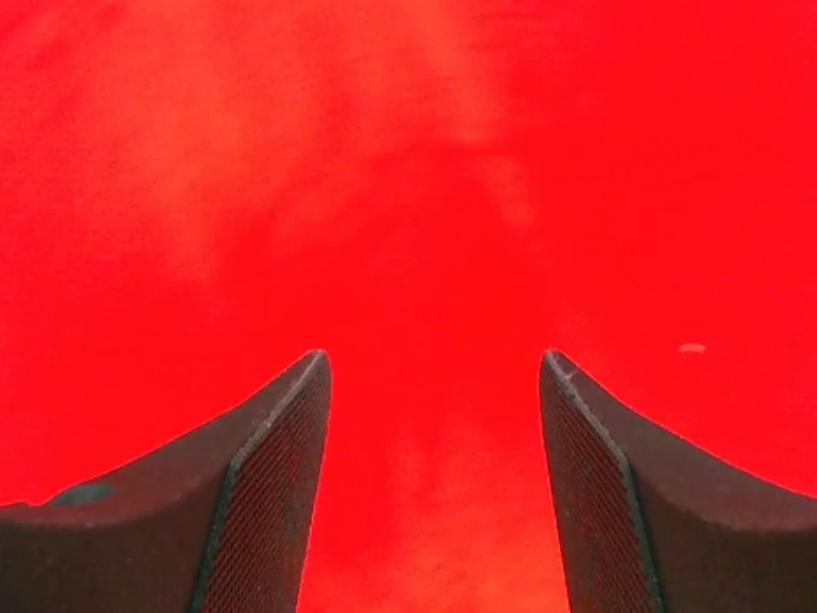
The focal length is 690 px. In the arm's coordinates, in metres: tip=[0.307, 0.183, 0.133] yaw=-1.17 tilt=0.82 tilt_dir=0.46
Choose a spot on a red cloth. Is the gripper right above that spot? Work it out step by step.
Red cloth: at (432, 115)
Where the gripper would land: (455, 312)
Gap right in the picture ≈ -0.009 m
Gap up in the picture ≈ 0.073 m
Picture right, in the arm's axes = (cos(yaw), sin(yaw)) = (cos(-1.17), sin(-1.17)) = (0.390, -0.921)
Picture up, in the arm's axes = (-sin(yaw), cos(yaw)) = (0.921, 0.390)
Move = gap right · picture right + gap up · picture up = -0.009 · (0.390, -0.921) + 0.073 · (0.921, 0.390) = (0.064, 0.037) m
New position = tip + move = (0.307, 0.183) + (0.064, 0.037) = (0.371, 0.220) m
Length of the move = √(0.064² + 0.037²) = 0.074 m
Lined up (within 0.02 m)? 0.074 ≥ 0.02, so no
